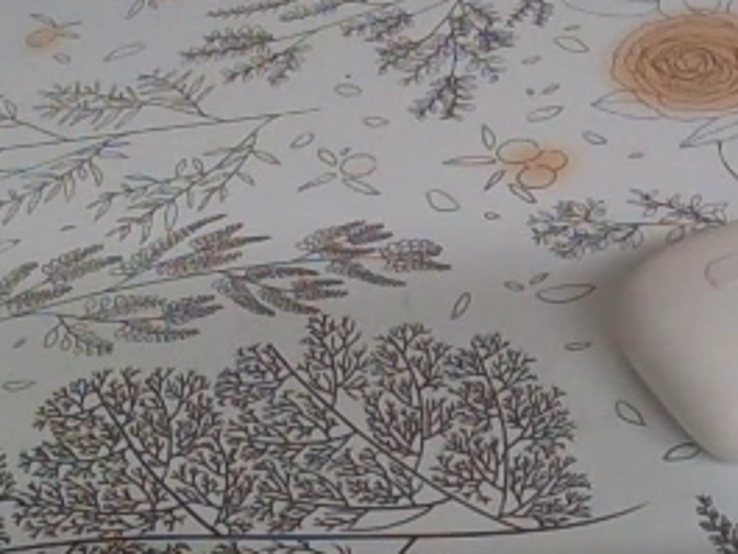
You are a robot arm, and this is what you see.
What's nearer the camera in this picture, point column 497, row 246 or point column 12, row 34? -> point column 497, row 246
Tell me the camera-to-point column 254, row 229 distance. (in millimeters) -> 247
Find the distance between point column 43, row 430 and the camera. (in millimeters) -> 214
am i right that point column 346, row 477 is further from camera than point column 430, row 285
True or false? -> False.
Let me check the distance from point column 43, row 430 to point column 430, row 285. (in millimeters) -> 84
